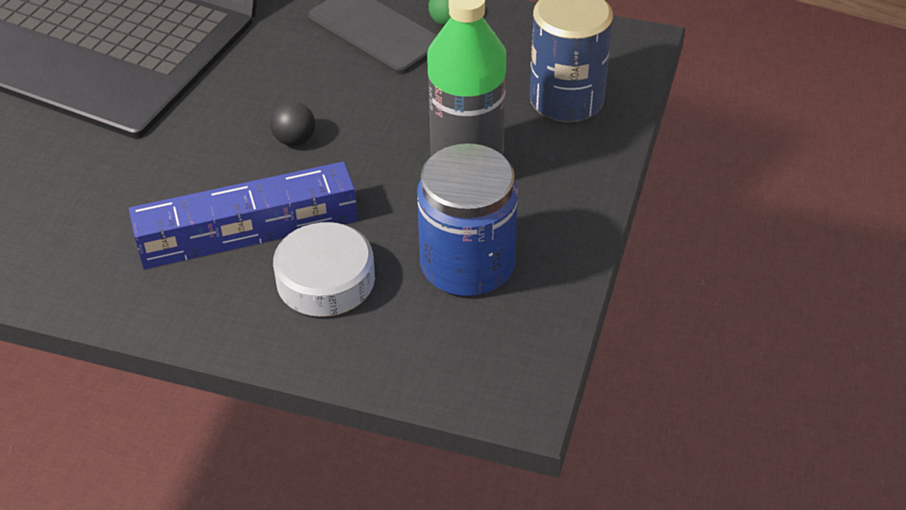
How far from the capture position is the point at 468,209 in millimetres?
1033

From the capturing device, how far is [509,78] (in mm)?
1311

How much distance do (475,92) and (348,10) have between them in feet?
1.043

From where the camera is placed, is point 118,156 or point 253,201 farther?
point 118,156

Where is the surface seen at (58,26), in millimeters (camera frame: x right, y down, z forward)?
(-415, -240, 1357)

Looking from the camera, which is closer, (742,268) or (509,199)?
(509,199)

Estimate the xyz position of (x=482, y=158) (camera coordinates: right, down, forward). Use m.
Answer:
(0.024, -0.080, 1.070)

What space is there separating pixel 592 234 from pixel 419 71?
28.3 cm

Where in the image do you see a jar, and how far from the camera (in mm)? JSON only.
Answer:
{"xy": [467, 219], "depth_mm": 1043}

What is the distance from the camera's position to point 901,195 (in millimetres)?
2534

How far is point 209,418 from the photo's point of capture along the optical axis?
2184 millimetres

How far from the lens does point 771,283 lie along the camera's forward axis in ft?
7.810

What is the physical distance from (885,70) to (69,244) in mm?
2116

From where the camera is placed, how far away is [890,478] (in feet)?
6.863

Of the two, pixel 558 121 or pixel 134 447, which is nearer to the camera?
pixel 558 121

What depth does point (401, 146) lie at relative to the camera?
1243mm

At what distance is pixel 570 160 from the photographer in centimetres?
122.8

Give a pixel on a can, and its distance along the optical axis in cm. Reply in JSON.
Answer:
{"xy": [570, 58], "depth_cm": 120.2}

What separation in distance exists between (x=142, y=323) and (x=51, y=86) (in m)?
0.329
